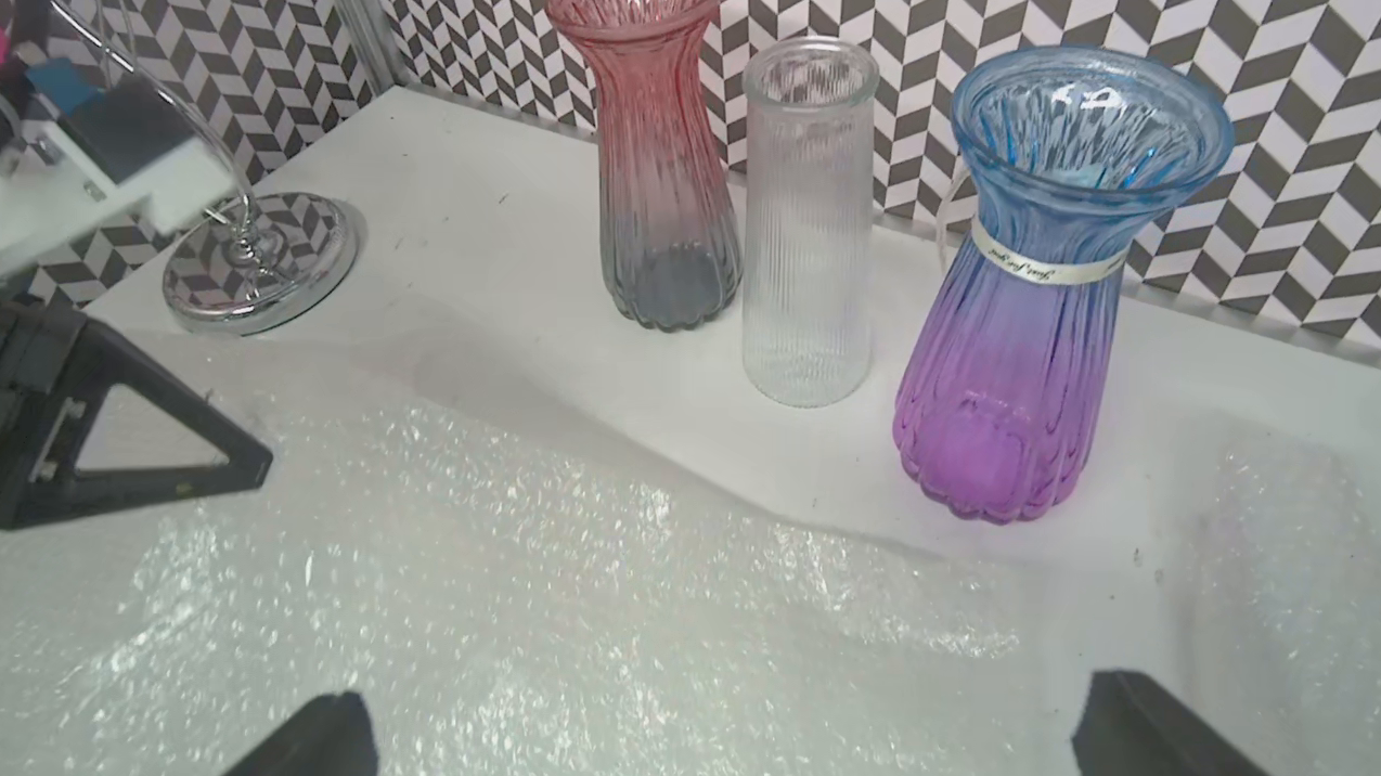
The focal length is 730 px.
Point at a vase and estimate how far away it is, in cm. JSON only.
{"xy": [1093, 137], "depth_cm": 29.7}
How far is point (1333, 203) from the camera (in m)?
0.447
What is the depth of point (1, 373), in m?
0.225
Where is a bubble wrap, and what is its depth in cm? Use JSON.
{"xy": [702, 710], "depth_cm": 35.2}
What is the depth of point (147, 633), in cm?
39.6
